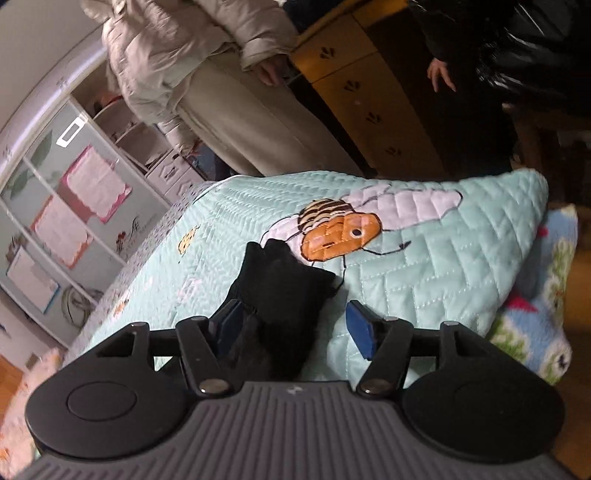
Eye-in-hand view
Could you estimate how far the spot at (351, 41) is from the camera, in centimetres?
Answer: 75.4 cm, roughly.
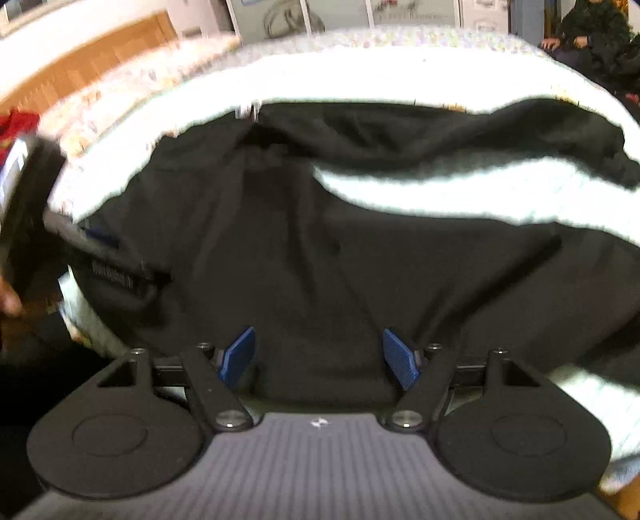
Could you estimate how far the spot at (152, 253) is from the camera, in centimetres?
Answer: 24.9 cm, roughly.
